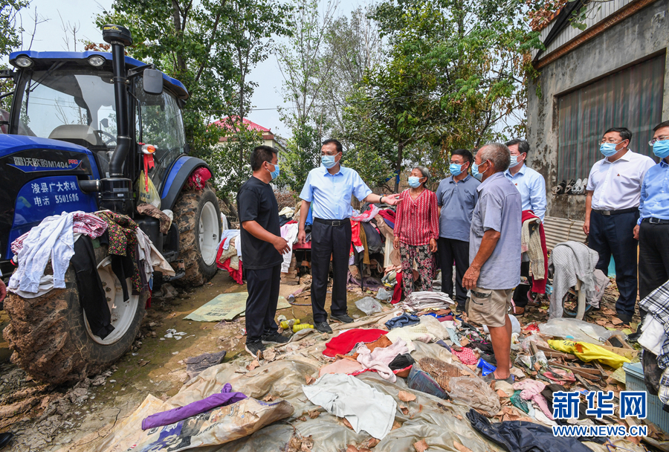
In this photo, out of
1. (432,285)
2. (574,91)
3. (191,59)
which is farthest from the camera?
(191,59)

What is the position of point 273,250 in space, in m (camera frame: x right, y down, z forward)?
(-0.58, 0.24, 3.33)

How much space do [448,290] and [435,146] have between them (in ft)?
16.7

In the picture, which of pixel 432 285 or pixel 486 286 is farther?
pixel 432 285

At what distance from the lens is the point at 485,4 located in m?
11.8

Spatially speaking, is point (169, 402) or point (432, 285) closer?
point (169, 402)

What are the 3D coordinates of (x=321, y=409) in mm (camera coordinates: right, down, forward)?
(-80, 1127, 2170)

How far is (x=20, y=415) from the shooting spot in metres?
2.44

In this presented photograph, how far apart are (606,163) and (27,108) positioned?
6.14 m

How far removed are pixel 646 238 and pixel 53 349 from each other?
197 inches

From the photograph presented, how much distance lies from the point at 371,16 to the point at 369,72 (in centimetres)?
930

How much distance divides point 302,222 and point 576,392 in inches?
109

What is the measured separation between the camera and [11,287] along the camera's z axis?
2.34 meters

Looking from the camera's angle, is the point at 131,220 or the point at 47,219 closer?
the point at 47,219

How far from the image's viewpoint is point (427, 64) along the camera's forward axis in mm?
7734

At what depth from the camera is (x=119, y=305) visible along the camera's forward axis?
3219 mm

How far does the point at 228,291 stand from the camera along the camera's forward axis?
5168 mm

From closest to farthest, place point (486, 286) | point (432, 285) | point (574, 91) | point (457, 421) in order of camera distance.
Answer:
1. point (457, 421)
2. point (486, 286)
3. point (432, 285)
4. point (574, 91)

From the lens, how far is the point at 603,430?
2.18 m

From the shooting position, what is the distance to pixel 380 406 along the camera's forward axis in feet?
6.92

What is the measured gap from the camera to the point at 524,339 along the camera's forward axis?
3229 millimetres

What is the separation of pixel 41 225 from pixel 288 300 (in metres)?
2.90

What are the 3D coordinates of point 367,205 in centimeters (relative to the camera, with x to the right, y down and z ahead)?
(54, -33, 576)
